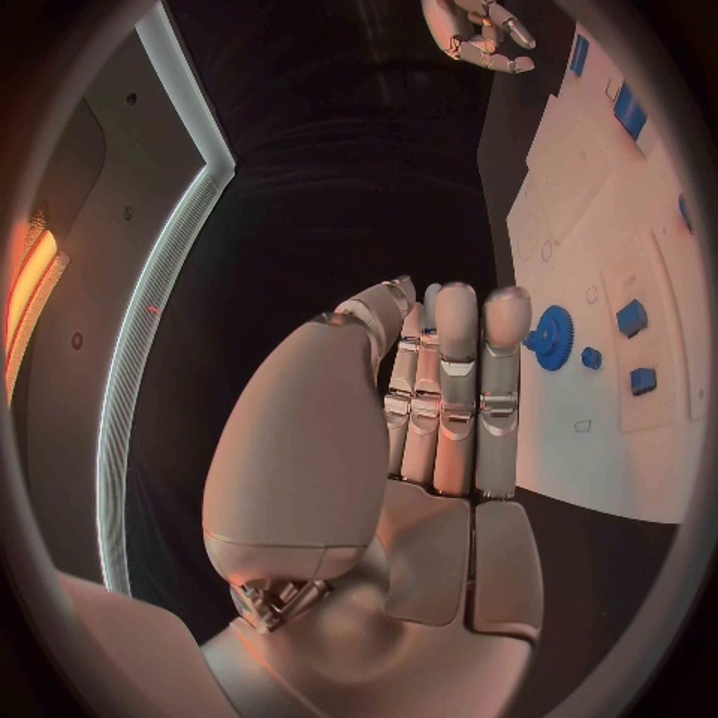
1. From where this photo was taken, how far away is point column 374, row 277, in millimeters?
703
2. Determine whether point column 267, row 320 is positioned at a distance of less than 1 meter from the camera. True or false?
true
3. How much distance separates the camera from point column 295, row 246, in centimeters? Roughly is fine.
83
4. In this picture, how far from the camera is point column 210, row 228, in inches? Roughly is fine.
44
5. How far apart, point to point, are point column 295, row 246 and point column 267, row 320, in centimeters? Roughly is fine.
30
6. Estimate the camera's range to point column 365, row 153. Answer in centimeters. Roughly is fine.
84
